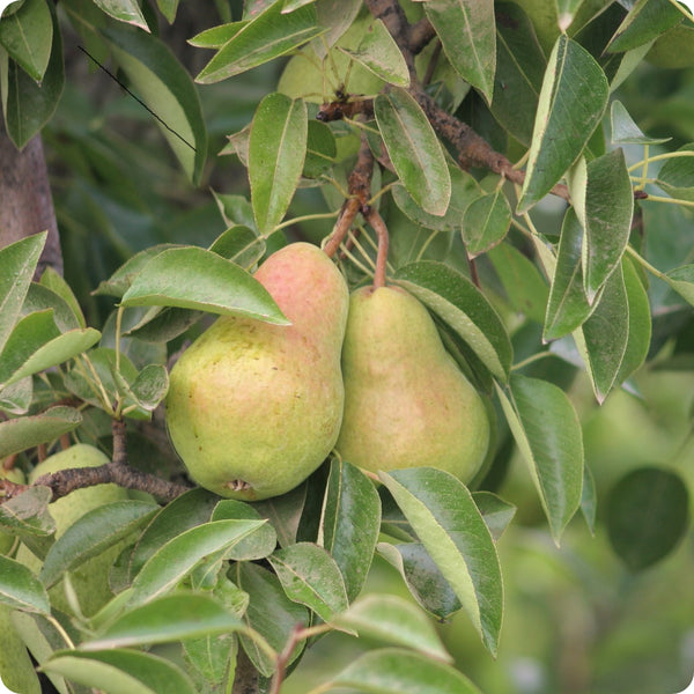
[INFO] the green pear at pixel 264,384 real-world length: 10.1 cm.
[INFO] the green pear at pixel 264,384 grip opening: 6.5 cm.
